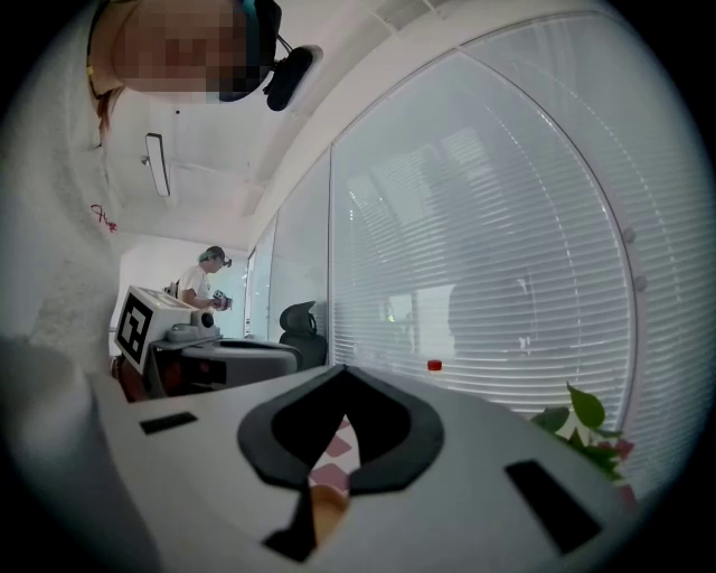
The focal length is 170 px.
which farther the point at <458, 190> vs the point at <488, 303> = point at <458, 190>
the point at <347, 311> depth (from camera) (m) = 0.77
the point at <258, 291> observed depth (m) = 2.10
the point at <283, 134> depth estimate (m) = 1.73
camera range to the point at <246, 303> (m) = 3.05
sensor-to-point at <253, 209> distance (m) = 3.14
